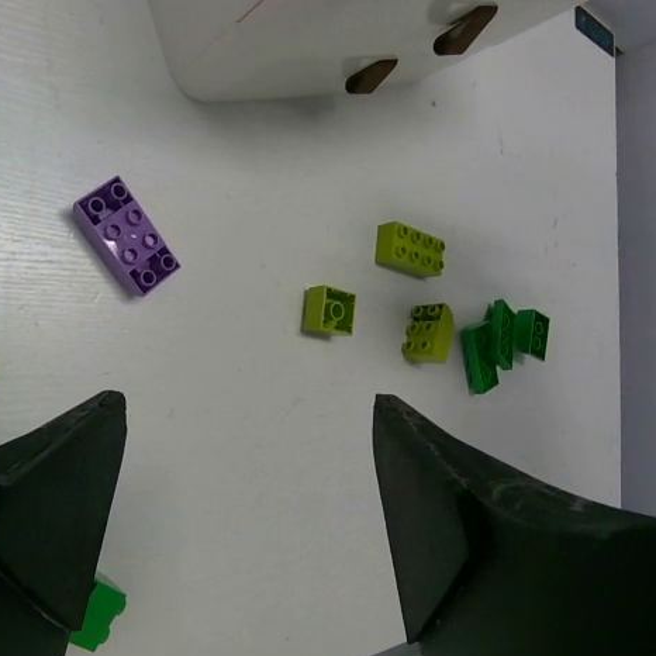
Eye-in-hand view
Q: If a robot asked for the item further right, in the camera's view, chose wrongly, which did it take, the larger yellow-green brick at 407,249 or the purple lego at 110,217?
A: the purple lego
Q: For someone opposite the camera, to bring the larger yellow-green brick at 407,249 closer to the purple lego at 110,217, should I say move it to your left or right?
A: right
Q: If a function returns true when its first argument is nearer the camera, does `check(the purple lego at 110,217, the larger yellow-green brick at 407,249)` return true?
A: yes
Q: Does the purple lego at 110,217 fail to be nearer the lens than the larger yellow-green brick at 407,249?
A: no
